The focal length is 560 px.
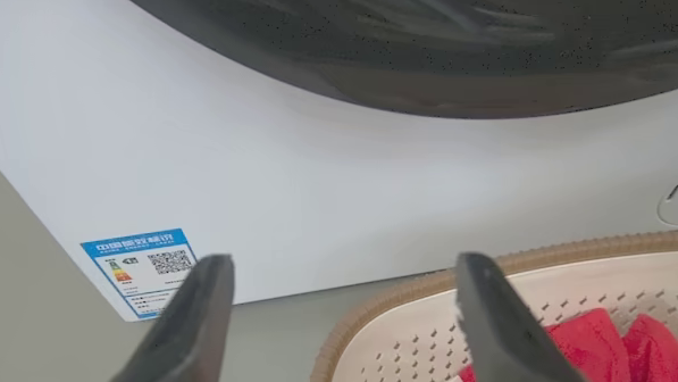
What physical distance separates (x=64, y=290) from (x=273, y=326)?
8.24 inches

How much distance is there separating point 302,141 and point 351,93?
71 mm

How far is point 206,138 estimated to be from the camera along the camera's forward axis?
0.307 m

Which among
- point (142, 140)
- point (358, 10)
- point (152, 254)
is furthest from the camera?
point (152, 254)

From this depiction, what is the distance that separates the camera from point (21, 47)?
9.73 inches

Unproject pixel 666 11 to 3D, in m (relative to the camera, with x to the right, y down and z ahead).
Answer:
(0.152, -0.083, 0.252)

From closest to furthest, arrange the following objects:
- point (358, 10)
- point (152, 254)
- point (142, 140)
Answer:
point (358, 10)
point (142, 140)
point (152, 254)

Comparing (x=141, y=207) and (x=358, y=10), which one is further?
(x=141, y=207)

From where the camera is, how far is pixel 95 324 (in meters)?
0.498

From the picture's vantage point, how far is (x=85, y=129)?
0.290 m

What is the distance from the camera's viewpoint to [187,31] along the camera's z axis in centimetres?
22.5

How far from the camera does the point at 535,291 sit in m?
0.356

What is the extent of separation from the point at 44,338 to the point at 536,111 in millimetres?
453

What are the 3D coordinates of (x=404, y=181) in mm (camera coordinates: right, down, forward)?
(43, -7, 364)

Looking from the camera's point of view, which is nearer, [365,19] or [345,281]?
[365,19]

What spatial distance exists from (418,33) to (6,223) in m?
0.522

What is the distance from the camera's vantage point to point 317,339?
456 mm

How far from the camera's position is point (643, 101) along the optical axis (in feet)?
1.102

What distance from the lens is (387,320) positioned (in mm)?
334

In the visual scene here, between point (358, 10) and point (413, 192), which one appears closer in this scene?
point (358, 10)

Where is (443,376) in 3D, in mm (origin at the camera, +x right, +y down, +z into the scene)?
(74, 132, 394)

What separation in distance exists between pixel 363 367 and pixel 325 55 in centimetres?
19.6

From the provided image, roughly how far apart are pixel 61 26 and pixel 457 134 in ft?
0.708
